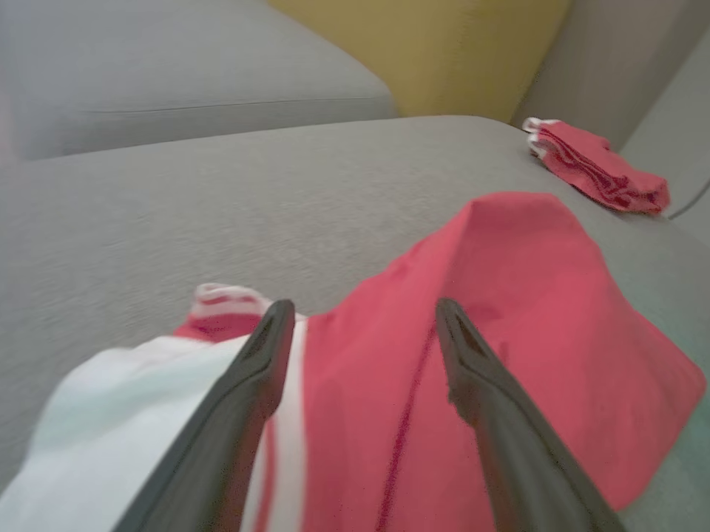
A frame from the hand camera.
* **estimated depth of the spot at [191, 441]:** 6.2 centimeters.
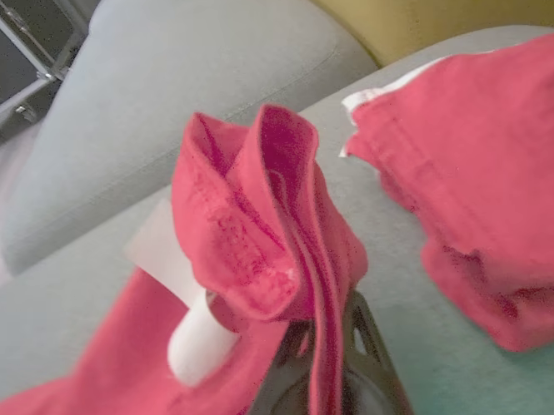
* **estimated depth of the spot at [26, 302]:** 32.2 centimeters.
